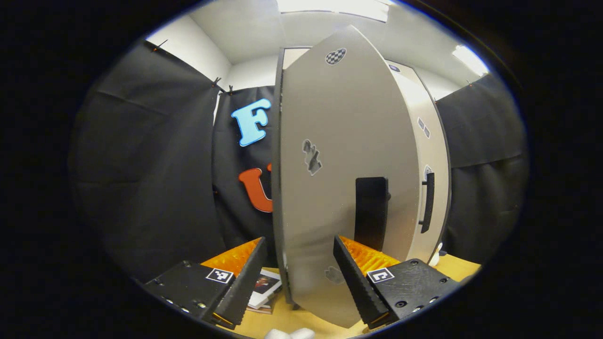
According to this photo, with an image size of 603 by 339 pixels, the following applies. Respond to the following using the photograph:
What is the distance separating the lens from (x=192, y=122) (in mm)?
595

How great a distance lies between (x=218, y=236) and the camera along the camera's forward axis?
2.522 feet

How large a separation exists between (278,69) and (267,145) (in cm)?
59.8

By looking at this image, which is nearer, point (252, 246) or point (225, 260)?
point (225, 260)

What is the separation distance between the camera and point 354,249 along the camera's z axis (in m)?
0.11

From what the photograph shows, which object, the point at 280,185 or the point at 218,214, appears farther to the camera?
the point at 218,214

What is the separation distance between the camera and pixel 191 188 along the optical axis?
610 millimetres

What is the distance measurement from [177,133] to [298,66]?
0.63m

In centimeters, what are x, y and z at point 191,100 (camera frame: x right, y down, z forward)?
(-59.8, -43.4, 54.9)

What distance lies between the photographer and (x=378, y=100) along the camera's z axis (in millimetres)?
159

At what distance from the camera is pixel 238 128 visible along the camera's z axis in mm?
862

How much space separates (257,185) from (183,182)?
0.46 meters

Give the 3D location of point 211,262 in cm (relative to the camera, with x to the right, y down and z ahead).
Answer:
(-6.9, 7.5, 7.7)

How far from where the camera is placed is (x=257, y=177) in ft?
2.96

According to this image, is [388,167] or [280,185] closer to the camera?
[388,167]

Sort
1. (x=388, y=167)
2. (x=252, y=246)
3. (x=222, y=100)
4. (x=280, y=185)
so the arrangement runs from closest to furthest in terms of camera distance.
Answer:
(x=252, y=246), (x=388, y=167), (x=280, y=185), (x=222, y=100)

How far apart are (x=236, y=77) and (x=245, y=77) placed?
111 millimetres

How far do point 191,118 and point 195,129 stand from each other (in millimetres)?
74

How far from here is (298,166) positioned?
0.28 metres

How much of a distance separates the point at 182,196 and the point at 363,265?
779 millimetres

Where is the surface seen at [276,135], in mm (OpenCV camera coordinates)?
(-60, -89, 313)

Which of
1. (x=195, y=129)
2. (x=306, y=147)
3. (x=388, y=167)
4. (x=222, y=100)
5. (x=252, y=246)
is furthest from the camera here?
(x=222, y=100)

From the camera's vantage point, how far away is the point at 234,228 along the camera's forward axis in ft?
2.96
